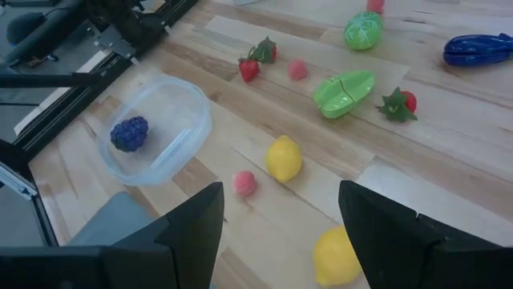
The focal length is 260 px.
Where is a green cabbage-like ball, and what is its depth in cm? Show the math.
Location: (364, 27)
Edge pixels: (345, 30), (381, 30)
Apparent size = 381 − 345 = 36 px
Physical size ≈ 4.6 cm
Depth = focal length × physical size ÷ apparent size = 260 × 4.6 ÷ 36 = 33.2 cm
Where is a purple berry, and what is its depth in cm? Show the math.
Location: (129, 133)
Edge pixels: (114, 146), (147, 121)
Apparent size = √((147 − 114)² + (146 − 121)²) = 41 px
Physical size ≈ 6.1 cm
Depth = focal length × physical size ÷ apparent size = 260 × 6.1 ÷ 41 = 38.7 cm
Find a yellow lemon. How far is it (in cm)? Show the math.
Location: (284, 159)
Edge pixels: (270, 173), (297, 145)
Apparent size = √((297 − 270)² + (173 − 145)²) = 39 px
Physical size ≈ 4.4 cm
Depth = focal length × physical size ÷ apparent size = 260 × 4.4 ÷ 39 = 29.3 cm
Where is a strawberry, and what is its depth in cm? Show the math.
Location: (248, 64)
Edge pixels: (249, 59), (249, 81)
Apparent size = 81 − 59 = 22 px
Physical size ≈ 3.4 cm
Depth = focal length × physical size ÷ apparent size = 260 × 3.4 ÷ 22 = 40.2 cm
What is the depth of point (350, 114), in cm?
32.9
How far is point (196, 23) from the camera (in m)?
0.581
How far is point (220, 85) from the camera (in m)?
0.444
